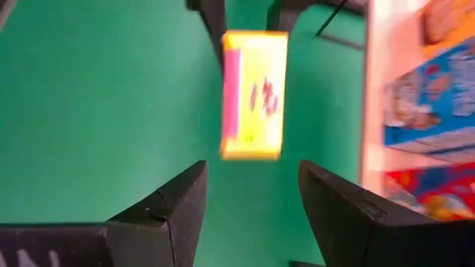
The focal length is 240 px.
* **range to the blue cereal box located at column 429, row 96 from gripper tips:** 20 cm
